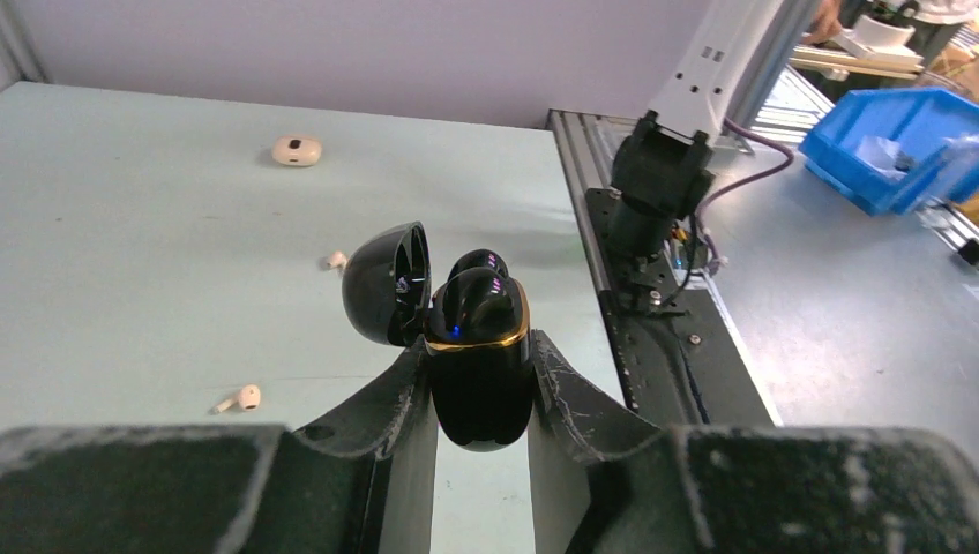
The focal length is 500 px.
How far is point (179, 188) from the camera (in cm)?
52.6
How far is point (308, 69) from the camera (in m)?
0.695
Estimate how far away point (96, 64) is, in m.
0.672
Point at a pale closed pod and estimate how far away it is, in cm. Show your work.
Location: (297, 150)
Edge pixels: (271, 151), (321, 151)
Size in the image = 321 - 271 = 50 px
Physical size: about 5.5 cm
Depth = focal length * physical size / size in the image = 500 * 5.5 / 50 = 55.0 cm
